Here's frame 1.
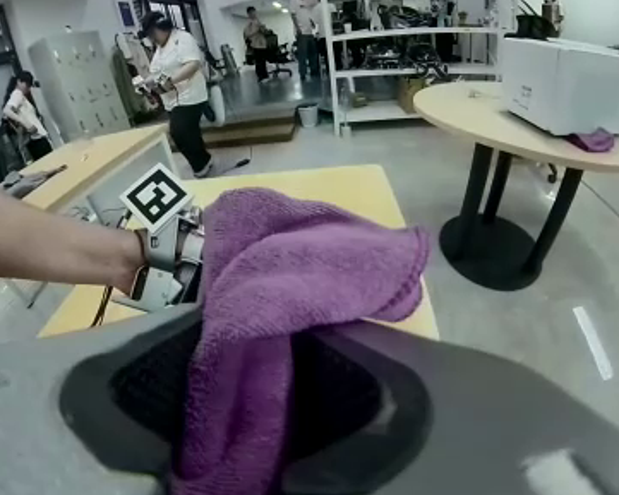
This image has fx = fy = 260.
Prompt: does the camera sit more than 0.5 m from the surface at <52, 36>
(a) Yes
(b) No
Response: a

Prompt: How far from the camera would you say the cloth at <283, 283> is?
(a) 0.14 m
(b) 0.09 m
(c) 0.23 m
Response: b

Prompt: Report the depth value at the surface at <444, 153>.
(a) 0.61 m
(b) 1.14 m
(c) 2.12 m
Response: c

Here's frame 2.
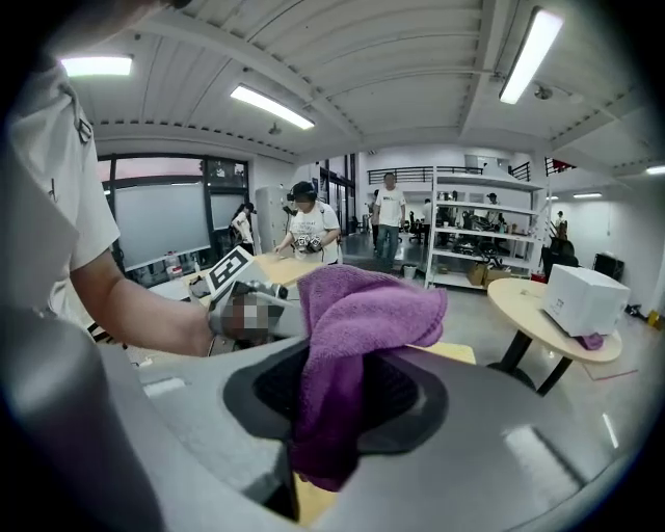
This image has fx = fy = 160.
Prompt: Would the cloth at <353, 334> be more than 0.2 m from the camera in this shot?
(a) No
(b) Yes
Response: a

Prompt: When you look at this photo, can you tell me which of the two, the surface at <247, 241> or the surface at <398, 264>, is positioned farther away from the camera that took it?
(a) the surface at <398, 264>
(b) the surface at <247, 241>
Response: a

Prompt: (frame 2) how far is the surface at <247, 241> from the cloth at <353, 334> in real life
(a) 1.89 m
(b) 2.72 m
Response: b

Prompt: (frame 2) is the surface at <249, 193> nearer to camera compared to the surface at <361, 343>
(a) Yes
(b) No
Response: b

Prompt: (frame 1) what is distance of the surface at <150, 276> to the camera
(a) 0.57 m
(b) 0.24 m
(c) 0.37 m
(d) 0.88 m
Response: b

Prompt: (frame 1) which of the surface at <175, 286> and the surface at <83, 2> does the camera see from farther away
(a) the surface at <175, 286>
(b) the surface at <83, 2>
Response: b

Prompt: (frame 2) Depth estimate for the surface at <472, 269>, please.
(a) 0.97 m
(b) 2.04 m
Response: b

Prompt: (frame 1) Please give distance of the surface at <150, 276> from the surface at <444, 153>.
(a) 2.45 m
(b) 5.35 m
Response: a

